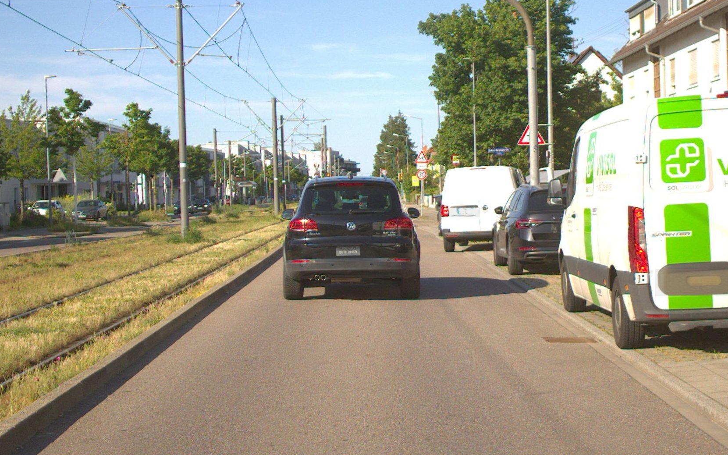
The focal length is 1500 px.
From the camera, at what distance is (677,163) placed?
505 inches

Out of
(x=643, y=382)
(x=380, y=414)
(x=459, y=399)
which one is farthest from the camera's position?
(x=643, y=382)

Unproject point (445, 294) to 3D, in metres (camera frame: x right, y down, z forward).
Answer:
(1.14, 0.93, 20.84)

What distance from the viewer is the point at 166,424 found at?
32.1ft

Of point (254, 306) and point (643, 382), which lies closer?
point (643, 382)

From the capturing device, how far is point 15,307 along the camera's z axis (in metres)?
20.2

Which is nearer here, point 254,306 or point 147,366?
point 147,366

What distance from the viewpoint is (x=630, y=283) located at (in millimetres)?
13449

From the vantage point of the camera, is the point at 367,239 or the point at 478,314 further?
the point at 367,239

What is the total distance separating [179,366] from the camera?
12.9m

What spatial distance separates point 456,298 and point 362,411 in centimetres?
1020

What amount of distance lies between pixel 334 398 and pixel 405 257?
8121mm

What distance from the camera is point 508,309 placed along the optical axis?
18.4m

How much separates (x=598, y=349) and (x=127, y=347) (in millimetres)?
4392

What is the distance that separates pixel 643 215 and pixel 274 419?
4.40 meters

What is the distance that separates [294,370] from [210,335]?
9.76 ft

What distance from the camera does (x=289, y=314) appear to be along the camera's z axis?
17.9 meters

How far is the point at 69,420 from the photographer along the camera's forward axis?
984 centimetres

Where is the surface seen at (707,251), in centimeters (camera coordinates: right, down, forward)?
(293, 21, 1277)

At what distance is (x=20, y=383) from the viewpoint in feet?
36.9

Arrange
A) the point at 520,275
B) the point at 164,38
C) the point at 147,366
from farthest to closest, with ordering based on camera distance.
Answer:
the point at 164,38 > the point at 520,275 > the point at 147,366

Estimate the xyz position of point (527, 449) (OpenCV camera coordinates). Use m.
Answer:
(0.97, 1.31, 8.88)

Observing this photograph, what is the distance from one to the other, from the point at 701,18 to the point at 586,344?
38.9 metres
